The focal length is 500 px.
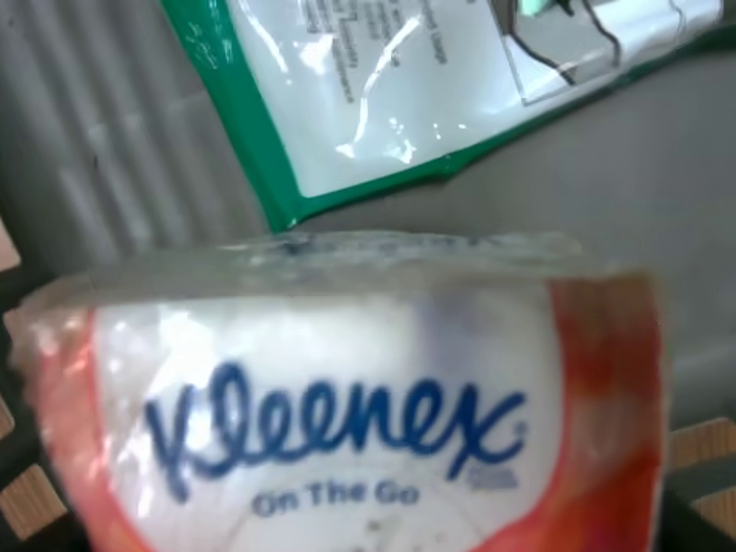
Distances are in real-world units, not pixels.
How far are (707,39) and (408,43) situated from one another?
7.6cm

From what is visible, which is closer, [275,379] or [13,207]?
[275,379]

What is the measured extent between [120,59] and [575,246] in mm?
137

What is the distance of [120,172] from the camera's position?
14.1 cm

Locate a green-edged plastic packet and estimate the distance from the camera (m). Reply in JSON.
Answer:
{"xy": [368, 92], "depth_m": 0.122}

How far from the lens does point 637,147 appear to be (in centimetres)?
13.8

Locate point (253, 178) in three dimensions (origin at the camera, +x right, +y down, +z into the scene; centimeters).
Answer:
(-3.0, -2.6, 13.3)

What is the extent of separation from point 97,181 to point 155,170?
1.7 cm

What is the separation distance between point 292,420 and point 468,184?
10.4 cm

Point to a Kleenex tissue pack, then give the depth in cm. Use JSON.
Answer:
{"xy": [336, 414], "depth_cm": 5.3}

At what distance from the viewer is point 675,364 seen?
15.1 cm

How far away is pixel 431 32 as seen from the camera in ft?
0.393

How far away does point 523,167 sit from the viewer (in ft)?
0.458

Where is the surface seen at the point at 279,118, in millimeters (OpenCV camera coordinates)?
(-22, -39, 125)

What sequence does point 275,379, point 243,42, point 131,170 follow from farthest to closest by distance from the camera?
point 131,170 > point 243,42 > point 275,379

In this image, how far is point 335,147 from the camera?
0.414ft

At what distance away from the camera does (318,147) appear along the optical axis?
0.127m

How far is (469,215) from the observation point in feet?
0.469
